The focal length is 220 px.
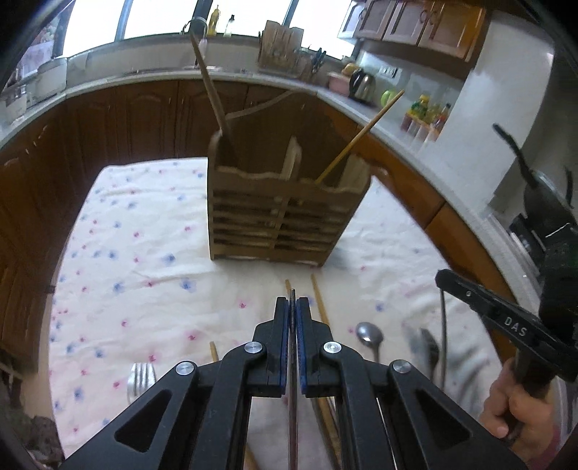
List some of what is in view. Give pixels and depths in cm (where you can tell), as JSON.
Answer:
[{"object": "kettle", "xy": [361, 85], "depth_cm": 106.1}, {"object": "thin dark metal utensil handle", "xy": [292, 398]}, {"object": "wooden spoon handle", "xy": [213, 94]}, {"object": "fork", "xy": [141, 376], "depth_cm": 13.4}, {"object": "wooden slatted utensil holder", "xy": [281, 213], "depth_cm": 19.8}, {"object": "chopstick", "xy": [356, 140]}]

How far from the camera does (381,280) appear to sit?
0.289m

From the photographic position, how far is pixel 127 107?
712mm

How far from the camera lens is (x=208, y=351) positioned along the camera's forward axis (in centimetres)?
17.2

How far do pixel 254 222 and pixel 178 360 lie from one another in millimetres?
144

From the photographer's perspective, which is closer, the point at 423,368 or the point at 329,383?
the point at 329,383

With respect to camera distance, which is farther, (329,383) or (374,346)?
(374,346)

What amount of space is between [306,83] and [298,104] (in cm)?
137.9

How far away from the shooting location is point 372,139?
647 millimetres

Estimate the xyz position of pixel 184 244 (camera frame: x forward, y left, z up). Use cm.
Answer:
(24.1, 12.7, 0.3)

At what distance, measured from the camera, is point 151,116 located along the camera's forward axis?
2.660 feet

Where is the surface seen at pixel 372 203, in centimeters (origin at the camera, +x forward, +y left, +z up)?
(42.6, -16.3, 9.0)

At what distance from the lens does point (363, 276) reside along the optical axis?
0.934ft

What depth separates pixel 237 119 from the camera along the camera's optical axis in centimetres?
17.6

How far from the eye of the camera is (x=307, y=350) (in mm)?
76

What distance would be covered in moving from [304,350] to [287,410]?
0.128 metres

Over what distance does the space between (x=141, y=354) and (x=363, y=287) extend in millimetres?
261

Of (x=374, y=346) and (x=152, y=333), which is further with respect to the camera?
(x=374, y=346)
